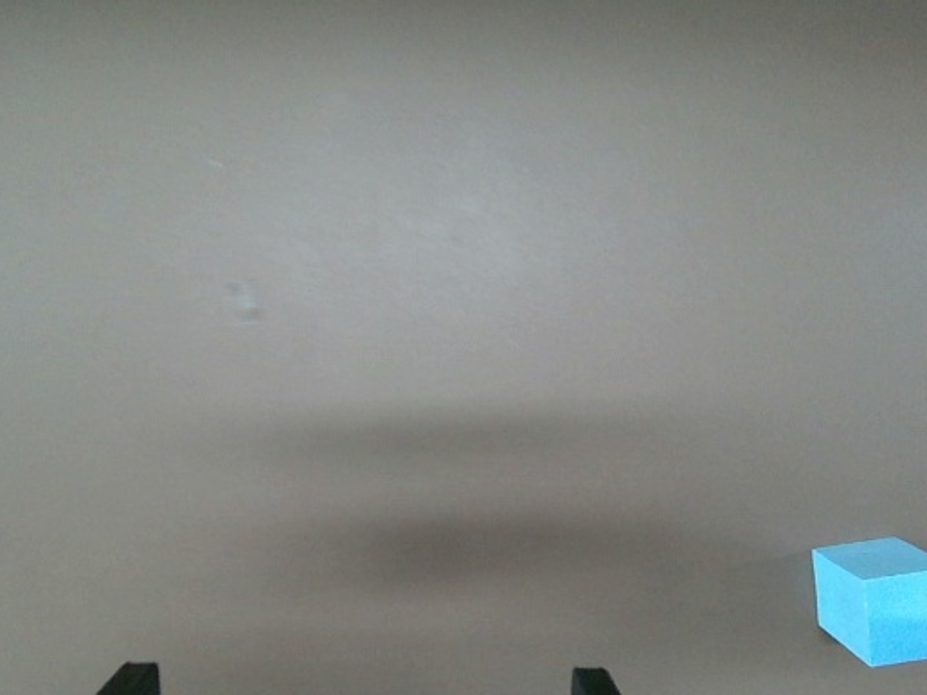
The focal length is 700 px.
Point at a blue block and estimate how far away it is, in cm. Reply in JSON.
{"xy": [884, 593], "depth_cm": 44.3}
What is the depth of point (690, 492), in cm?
49.1
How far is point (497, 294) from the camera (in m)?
0.473
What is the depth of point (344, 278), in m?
0.475
